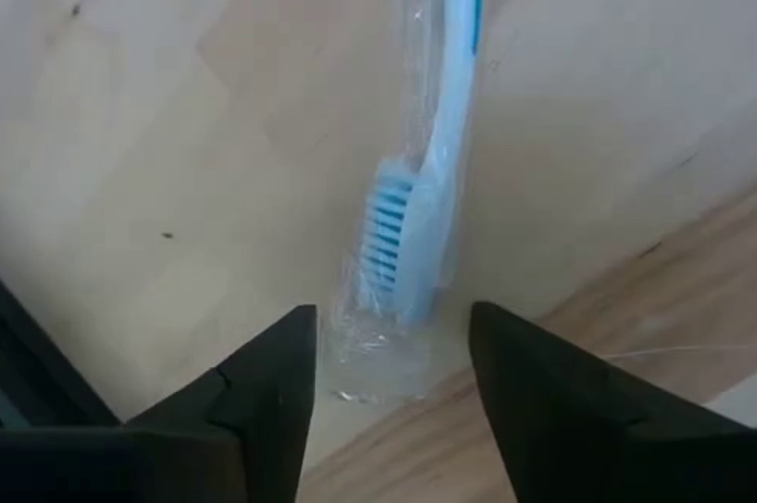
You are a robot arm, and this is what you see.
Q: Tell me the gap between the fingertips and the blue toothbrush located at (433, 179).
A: roughly 31 mm
